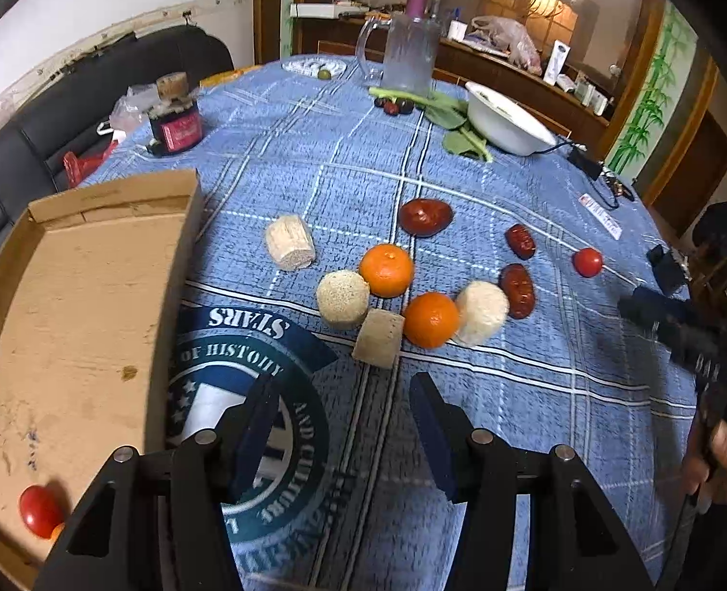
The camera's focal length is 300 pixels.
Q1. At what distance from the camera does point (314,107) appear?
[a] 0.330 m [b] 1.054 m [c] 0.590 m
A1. a

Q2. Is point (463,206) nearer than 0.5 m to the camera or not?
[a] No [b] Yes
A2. b

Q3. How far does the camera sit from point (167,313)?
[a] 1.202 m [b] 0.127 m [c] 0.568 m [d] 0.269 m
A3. b

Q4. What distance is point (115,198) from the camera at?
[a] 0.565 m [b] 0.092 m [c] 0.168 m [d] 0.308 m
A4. c

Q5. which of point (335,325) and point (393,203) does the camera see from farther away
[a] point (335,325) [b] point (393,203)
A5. b

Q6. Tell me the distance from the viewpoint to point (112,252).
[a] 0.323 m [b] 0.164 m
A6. b

